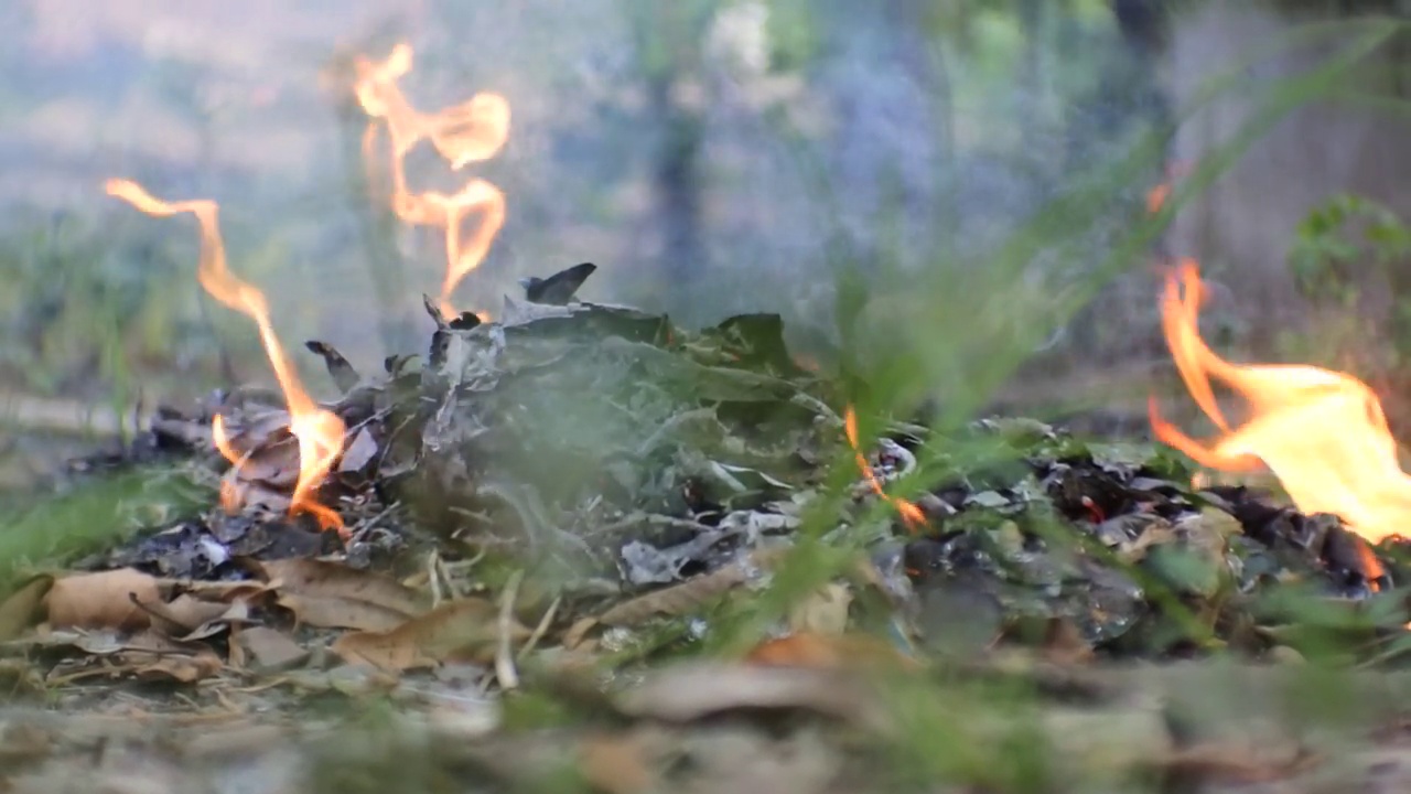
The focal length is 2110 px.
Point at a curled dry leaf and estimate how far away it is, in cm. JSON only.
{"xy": [752, 694], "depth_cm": 75.7}
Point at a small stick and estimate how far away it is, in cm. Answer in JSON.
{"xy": [504, 634], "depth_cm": 103.3}
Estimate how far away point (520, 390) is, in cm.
124.0
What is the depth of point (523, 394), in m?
1.237
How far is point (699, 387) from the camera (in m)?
1.243
